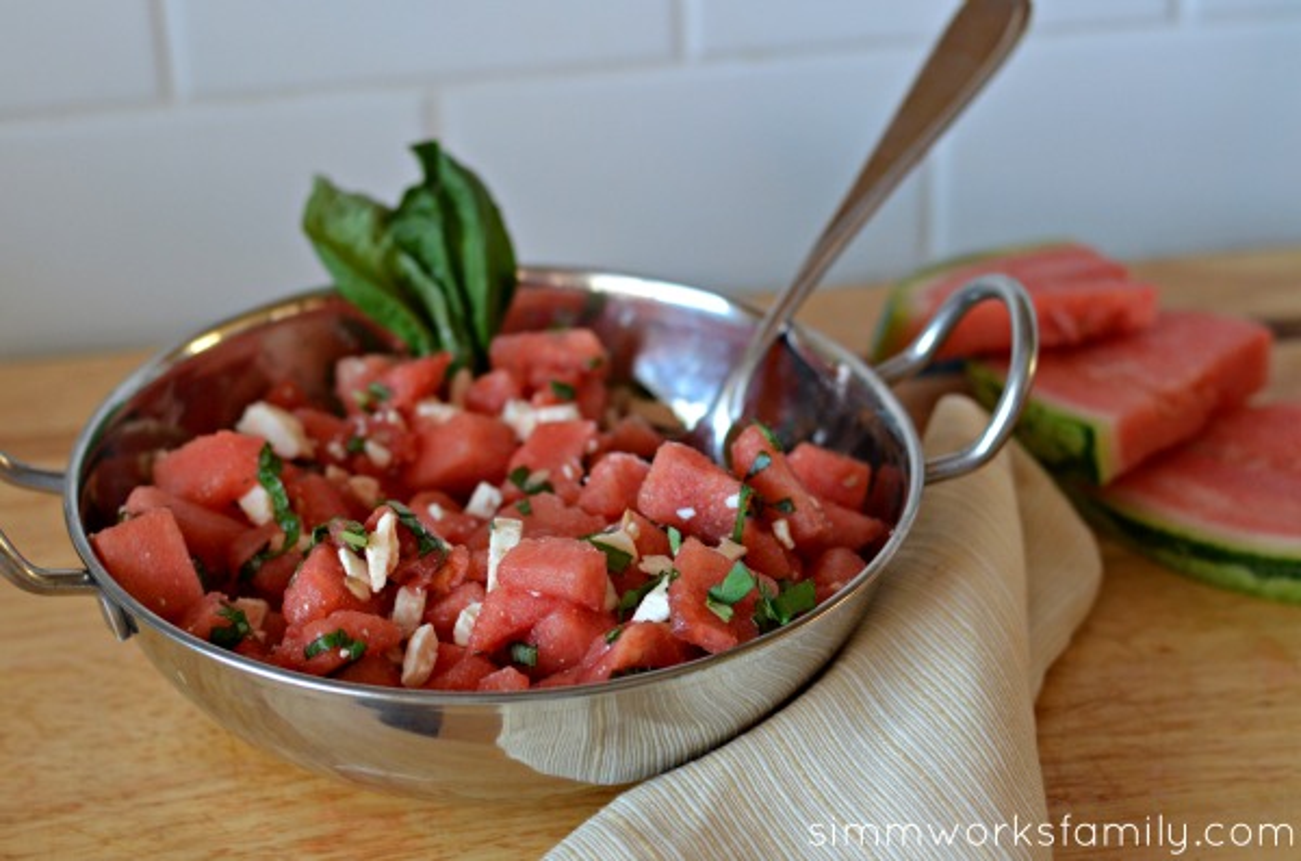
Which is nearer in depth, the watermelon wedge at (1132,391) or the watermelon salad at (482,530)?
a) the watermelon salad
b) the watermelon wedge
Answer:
a)
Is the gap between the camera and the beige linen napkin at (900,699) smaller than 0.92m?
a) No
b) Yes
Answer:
b)
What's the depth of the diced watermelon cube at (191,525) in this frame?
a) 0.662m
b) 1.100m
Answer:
a)
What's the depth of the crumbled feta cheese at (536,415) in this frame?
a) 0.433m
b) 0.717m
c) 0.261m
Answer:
b)
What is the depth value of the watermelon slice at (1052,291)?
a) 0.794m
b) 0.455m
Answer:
a)
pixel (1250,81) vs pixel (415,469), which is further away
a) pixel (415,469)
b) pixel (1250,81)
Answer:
b)
